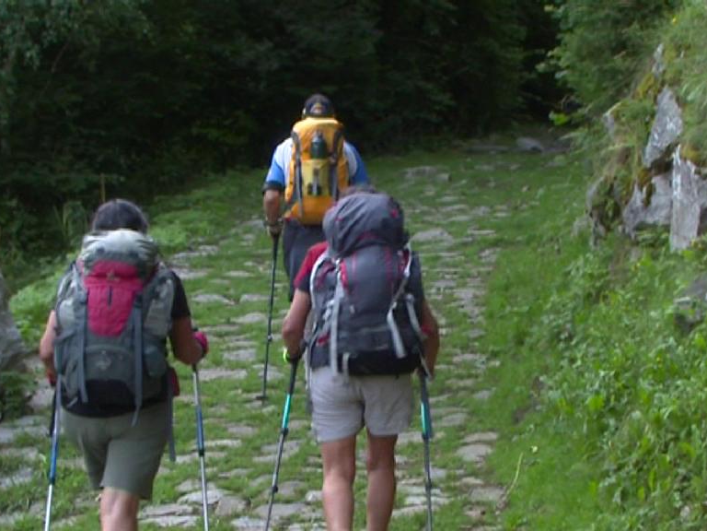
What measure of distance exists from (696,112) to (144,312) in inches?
143

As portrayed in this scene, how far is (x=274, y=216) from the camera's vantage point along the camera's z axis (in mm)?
8412

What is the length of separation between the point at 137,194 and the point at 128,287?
16804 millimetres

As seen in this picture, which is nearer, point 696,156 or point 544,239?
point 696,156

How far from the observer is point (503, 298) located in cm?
1150

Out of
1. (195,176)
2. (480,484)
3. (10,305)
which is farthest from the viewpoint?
(195,176)

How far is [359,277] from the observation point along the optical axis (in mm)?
5363

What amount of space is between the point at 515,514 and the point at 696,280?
63.7 inches

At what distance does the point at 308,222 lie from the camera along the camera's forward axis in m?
8.00

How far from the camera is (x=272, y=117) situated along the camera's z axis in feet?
80.8

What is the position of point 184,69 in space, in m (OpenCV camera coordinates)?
(-2.84, -3.29, 23.53)

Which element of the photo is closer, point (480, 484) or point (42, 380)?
point (480, 484)

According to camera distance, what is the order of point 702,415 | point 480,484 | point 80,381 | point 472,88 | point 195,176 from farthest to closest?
1. point 472,88
2. point 195,176
3. point 480,484
4. point 702,415
5. point 80,381

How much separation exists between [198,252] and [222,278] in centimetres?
171

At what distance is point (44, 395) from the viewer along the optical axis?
9379 millimetres

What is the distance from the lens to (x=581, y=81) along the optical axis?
40.1 feet

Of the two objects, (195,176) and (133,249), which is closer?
(133,249)

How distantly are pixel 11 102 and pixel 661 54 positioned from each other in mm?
12011

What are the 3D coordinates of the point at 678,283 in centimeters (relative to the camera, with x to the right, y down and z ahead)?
(176, 10, 761)

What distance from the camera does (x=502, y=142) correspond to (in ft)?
83.4

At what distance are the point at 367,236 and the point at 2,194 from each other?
51.5 feet

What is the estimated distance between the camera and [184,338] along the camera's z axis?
5.59 m

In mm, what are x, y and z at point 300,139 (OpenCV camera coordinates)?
(-304, -722, 8053)
